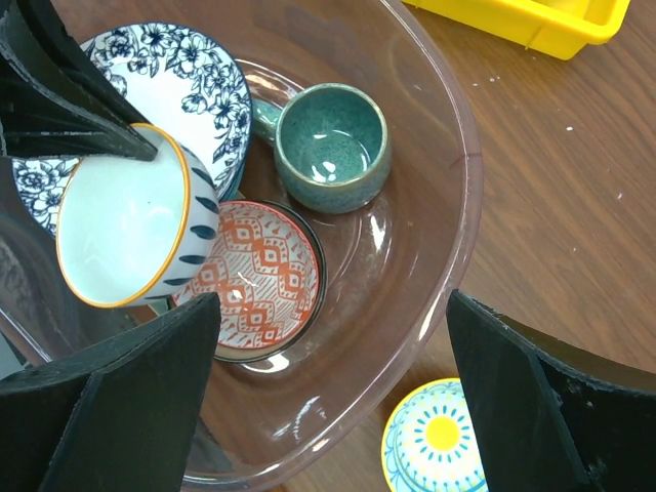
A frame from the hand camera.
How far off is the surface at (x=372, y=394) from whoever took this picture, in cm?
23.7 centimetres.
In the actual world, the surface at (x=308, y=375) is how far from the surface at (x=263, y=127), in cm?
23.7 centimetres.
Is the gap between the camera and the surface at (x=263, y=127) smaller than 10 centimetres? True or false?
False.
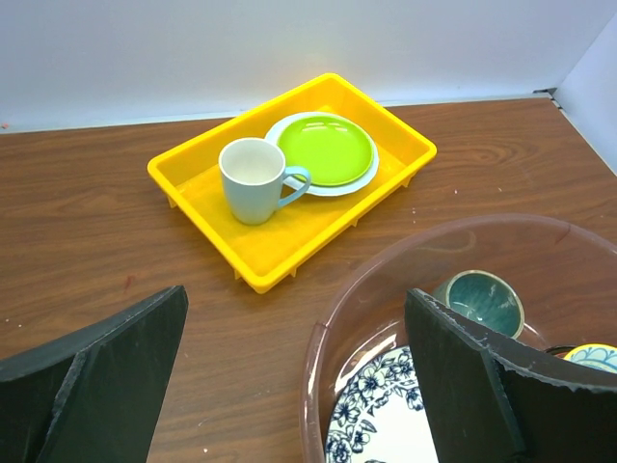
How far off is the surface at (x=544, y=225) from whoever took this picture, in cm?
40.6 centimetres.
In the actual world, the surface at (x=517, y=77) is how far from the surface at (x=82, y=81), in cm?
84.4 centimetres.
Is the gap between the camera and the surface at (x=490, y=68) smaller than 50 centimetres? True or false?
False.
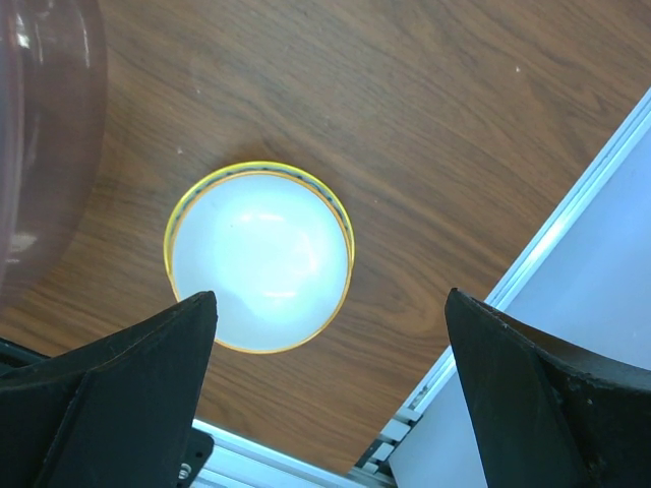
How far off is the surface at (x=19, y=78) from whoever took this picture, in cm?
25.8 centimetres.
In the actual world, the surface at (x=315, y=463) is how far from the surface at (x=287, y=40), in cm?
37.6 centimetres.
Is the gap between the camera and the surface at (x=53, y=99) smaller than 20 centimetres? True or false?
False.
